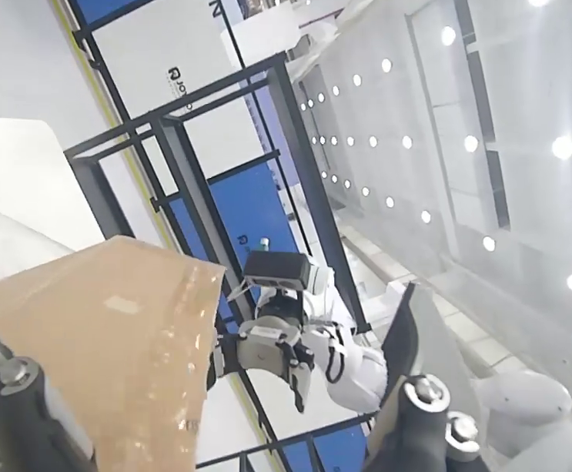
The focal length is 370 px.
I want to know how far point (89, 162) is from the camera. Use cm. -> around 121.5 centimetres
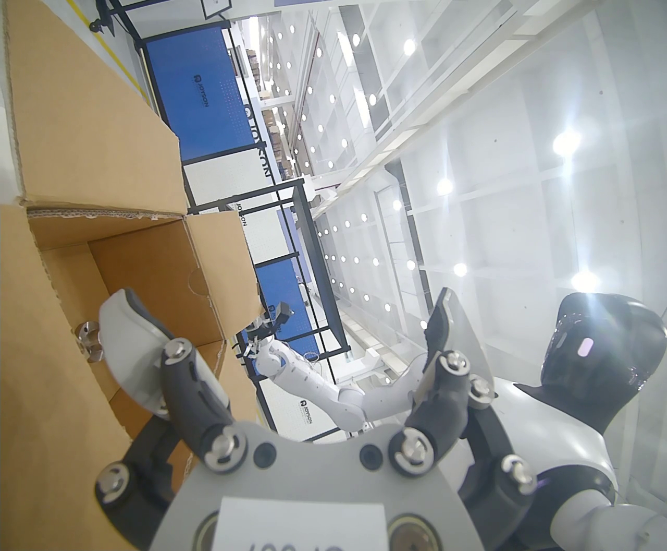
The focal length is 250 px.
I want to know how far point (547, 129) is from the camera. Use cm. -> around 339.1 centimetres
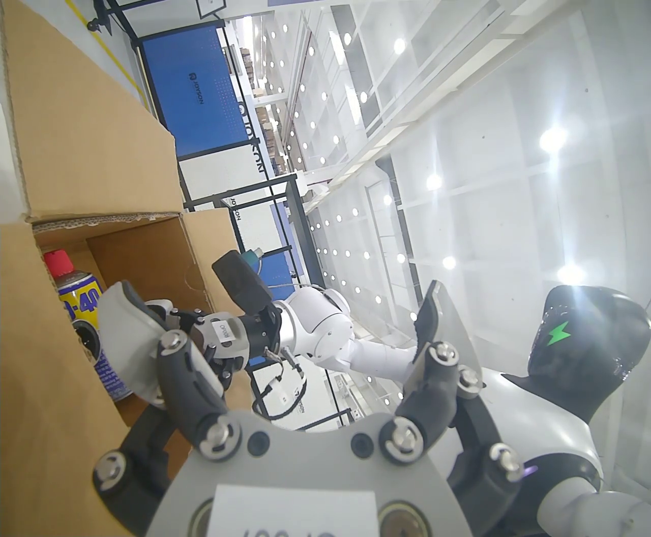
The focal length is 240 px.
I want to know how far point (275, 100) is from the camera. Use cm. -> around 714.1 centimetres
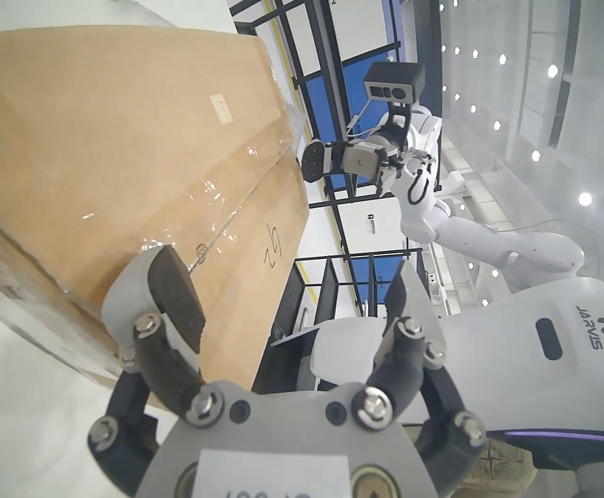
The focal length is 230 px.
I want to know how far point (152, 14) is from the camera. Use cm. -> around 29.1 centimetres
